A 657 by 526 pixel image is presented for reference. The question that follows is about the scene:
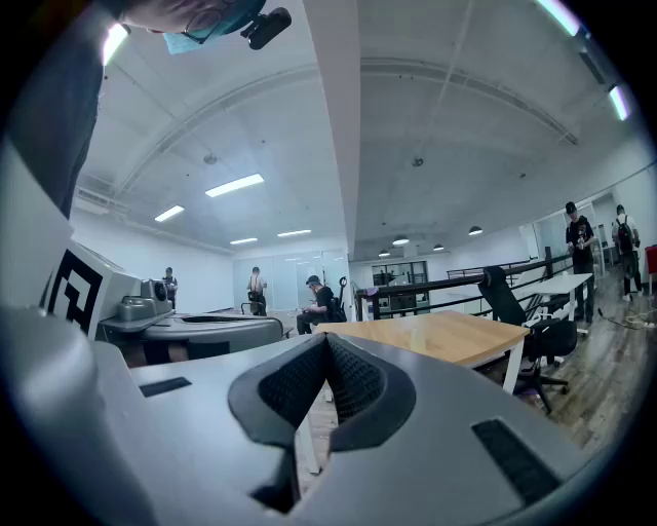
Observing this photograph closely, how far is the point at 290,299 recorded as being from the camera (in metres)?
6.08

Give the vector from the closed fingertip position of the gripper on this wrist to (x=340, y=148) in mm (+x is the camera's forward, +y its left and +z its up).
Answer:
(1010, -94, 968)

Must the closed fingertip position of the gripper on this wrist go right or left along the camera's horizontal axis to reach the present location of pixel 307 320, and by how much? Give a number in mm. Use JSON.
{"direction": "left", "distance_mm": 382}

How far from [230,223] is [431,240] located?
27.286ft

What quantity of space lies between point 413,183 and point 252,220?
510.2cm

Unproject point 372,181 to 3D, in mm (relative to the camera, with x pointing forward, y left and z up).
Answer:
(3495, -1038, 1917)

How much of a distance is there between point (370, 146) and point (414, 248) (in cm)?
506.3

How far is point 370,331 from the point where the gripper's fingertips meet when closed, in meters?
1.04

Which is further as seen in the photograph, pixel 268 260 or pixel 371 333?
pixel 268 260

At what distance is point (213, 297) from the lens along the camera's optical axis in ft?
18.28

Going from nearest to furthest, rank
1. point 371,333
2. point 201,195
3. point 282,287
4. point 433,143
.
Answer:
1. point 371,333
2. point 433,143
3. point 201,195
4. point 282,287

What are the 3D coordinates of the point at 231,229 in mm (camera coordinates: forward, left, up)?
(5291, 3747, 1144)

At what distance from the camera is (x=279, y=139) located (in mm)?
2335

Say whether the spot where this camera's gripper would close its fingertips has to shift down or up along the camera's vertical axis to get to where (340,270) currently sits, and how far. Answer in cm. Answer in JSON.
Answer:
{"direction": "down", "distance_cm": 39.1}

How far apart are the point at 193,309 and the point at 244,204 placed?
14.473 ft

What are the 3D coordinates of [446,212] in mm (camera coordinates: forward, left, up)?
(4779, -4262, 1739)

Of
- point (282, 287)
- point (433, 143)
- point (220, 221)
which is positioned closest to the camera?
point (433, 143)

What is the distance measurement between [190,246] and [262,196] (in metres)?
3.90

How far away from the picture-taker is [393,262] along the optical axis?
6517 mm

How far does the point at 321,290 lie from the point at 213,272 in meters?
5.82

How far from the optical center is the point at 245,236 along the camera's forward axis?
5942 mm

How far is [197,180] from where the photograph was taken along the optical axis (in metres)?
2.77

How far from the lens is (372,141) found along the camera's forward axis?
94.89 inches

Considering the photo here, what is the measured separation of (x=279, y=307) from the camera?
6059 millimetres

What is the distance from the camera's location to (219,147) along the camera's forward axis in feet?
7.16

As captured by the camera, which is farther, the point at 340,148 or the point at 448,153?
the point at 448,153
